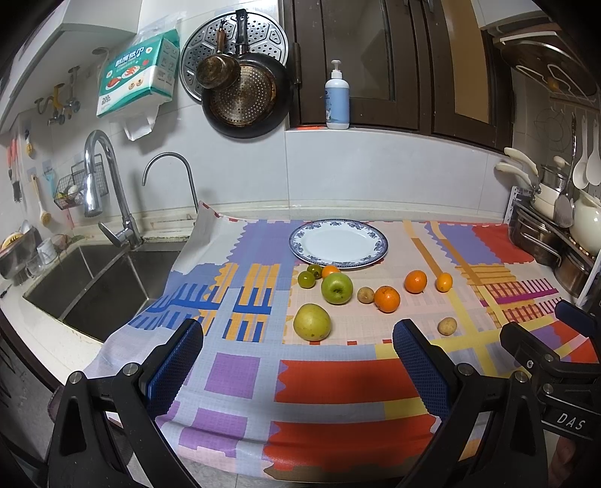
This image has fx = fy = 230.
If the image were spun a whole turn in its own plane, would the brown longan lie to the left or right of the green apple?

Right.

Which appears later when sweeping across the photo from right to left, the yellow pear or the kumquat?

The yellow pear.

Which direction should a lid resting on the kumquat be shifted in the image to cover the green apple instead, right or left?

Left.

